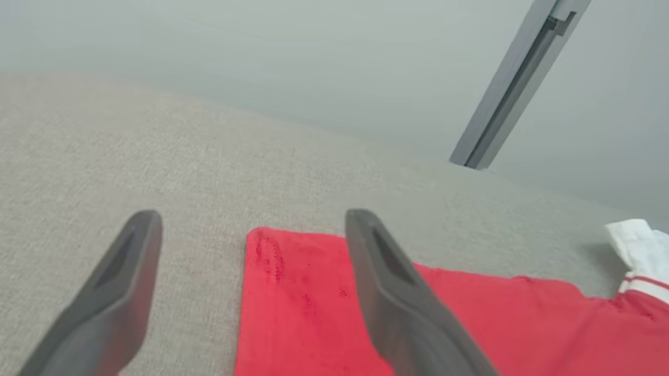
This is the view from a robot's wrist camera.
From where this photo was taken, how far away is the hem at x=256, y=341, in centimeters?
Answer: 21.2 cm
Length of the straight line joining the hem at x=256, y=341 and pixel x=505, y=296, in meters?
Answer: 0.150 m
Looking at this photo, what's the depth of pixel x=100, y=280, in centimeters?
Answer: 7.7 cm
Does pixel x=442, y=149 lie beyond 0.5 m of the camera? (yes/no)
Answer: Yes
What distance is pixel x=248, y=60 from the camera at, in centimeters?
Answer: 64.8 cm
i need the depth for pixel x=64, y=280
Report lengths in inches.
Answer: 8.1 in
